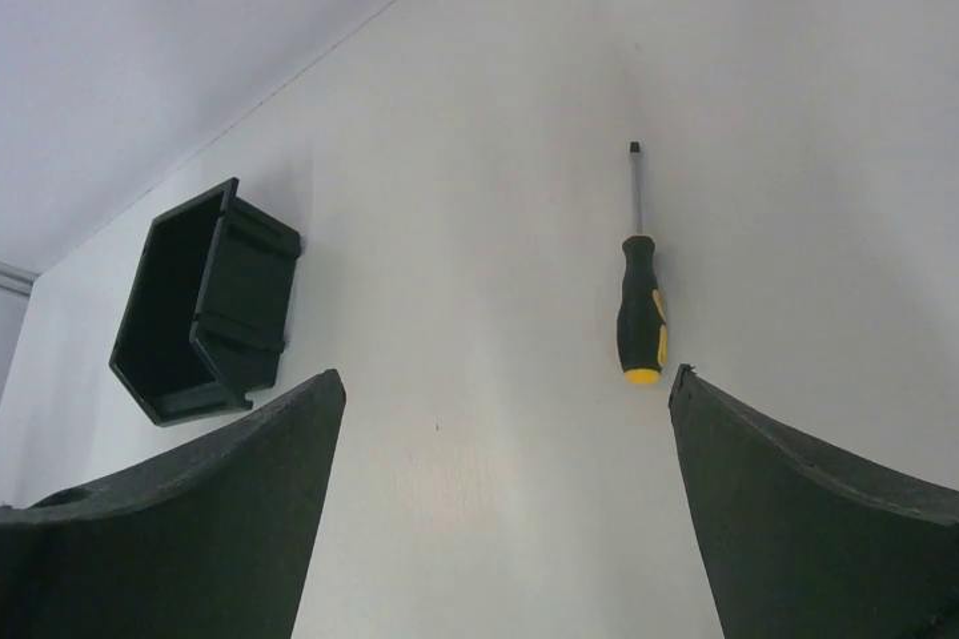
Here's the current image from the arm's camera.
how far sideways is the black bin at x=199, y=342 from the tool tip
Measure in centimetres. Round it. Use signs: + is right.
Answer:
-22
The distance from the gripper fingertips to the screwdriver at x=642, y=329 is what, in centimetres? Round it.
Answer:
15
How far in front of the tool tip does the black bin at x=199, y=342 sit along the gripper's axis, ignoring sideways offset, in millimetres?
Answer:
157
